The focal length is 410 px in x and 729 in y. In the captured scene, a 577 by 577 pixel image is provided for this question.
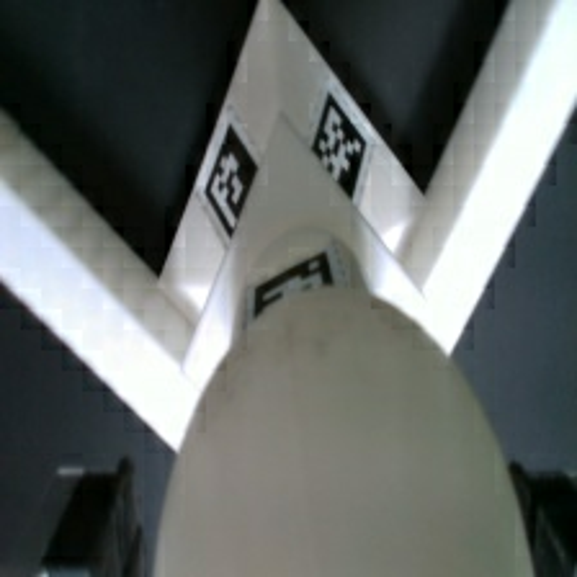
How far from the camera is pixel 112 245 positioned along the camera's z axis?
0.17 m

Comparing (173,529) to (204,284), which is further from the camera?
(204,284)

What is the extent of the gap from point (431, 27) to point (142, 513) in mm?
190

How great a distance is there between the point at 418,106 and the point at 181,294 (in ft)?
0.38

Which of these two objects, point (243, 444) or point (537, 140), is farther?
point (537, 140)

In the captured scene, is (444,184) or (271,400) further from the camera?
(444,184)

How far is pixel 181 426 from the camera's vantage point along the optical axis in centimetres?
17.0

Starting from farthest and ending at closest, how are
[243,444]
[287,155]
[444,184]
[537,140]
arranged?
[444,184] > [537,140] > [287,155] > [243,444]

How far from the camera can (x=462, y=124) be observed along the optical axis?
17.9cm

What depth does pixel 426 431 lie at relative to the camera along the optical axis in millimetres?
55

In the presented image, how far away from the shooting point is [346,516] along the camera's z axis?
0.05 m

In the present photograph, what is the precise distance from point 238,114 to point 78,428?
0.389 ft

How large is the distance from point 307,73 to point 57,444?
156 millimetres

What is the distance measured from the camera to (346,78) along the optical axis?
17.6cm

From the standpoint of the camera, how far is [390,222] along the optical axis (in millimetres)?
174

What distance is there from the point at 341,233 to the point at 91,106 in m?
0.11

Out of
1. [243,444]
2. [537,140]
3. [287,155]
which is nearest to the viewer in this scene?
[243,444]

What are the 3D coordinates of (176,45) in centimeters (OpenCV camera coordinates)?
(-4.8, -5.5, 16.8)

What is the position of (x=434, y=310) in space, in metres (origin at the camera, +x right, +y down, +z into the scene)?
(0.058, 0.006, 0.167)

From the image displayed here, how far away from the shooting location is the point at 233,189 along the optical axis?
6.50 inches

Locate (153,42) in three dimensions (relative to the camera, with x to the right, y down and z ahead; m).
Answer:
(-0.057, -0.055, 0.167)

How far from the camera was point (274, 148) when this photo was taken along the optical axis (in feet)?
0.39

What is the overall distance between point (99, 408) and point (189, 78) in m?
0.10
